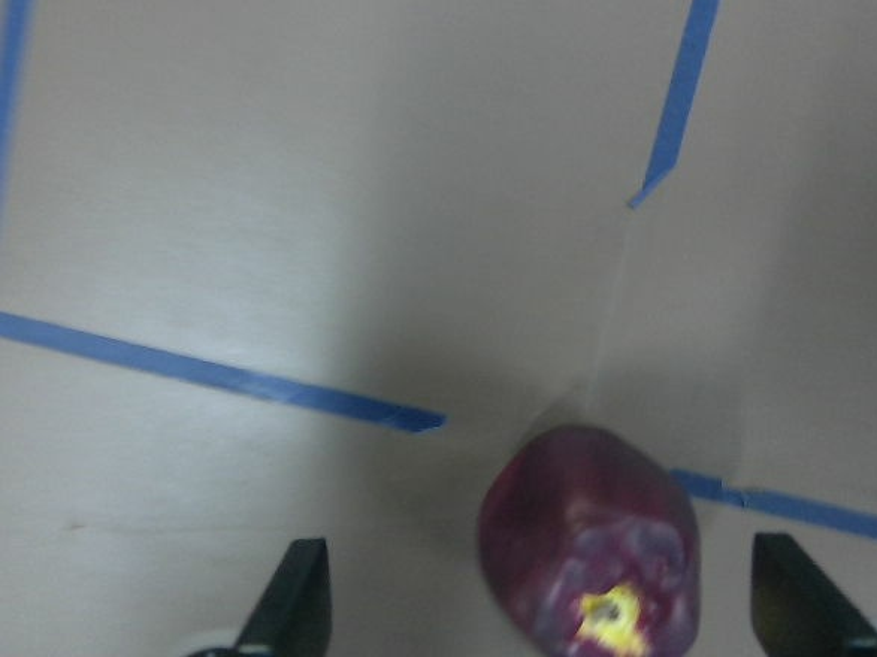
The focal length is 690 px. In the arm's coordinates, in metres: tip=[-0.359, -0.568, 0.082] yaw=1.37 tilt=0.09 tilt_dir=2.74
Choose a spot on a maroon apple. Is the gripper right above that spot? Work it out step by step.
Maroon apple: at (589, 544)
Spot straight below the gripper: (517, 470)
Error right in the image ≈ 0.018 m
Error up in the image ≈ -0.014 m
Image right, in the arm's axes = (cos(yaw), sin(yaw)) = (cos(1.37), sin(1.37)) = (0.199, 0.980)
Image up, in the arm's axes = (-sin(yaw), cos(yaw)) = (-0.980, 0.199)
Move = error right × image right + error up × image up = 0.018 × (0.199, 0.980) + (-0.014) × (-0.980, 0.199) = (0.017, 0.015) m
Target = tip + move = (-0.359, -0.568) + (0.017, 0.015) = (-0.342, -0.553) m
Distance to move = √(0.017² + 0.015²) = 0.023 m
Lined up (within 0.02 m)? 0.023 ≥ 0.02, so no
